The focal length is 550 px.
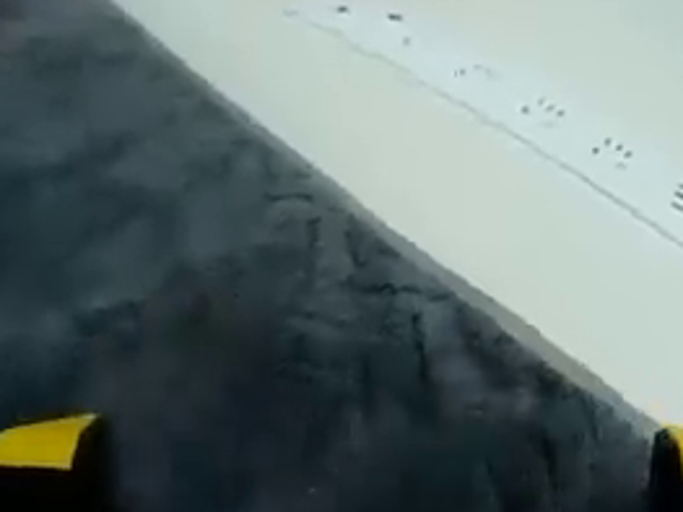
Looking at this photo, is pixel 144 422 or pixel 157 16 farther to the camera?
pixel 157 16

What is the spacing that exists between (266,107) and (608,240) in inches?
6.11

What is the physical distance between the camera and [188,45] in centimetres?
27.1

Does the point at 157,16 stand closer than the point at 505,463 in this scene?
No

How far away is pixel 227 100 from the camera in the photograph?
23.5 centimetres

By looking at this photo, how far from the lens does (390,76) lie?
0.867 ft

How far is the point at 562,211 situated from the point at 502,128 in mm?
57

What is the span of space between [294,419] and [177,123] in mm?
136

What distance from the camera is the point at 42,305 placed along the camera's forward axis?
0.148m

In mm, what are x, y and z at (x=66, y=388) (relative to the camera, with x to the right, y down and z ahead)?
(-73, 37, 131)

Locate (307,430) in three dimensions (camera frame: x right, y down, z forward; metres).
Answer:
(-0.009, 0.044, 0.133)

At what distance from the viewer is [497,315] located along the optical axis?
165mm

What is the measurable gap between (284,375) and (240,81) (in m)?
0.159

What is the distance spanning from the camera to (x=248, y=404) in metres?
0.136

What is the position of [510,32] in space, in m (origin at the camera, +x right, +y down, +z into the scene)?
(0.110, -0.143, 0.323)

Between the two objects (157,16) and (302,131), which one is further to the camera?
(157,16)

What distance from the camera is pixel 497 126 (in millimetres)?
242

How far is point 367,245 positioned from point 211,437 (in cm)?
8.1

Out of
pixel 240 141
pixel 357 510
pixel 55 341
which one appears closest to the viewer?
pixel 357 510

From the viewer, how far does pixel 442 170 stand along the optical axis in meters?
0.215

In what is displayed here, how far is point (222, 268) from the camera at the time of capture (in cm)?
16.5

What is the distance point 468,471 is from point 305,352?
5.4cm

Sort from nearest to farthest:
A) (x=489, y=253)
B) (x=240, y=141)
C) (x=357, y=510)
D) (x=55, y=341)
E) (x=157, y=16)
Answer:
(x=357, y=510)
(x=55, y=341)
(x=489, y=253)
(x=240, y=141)
(x=157, y=16)
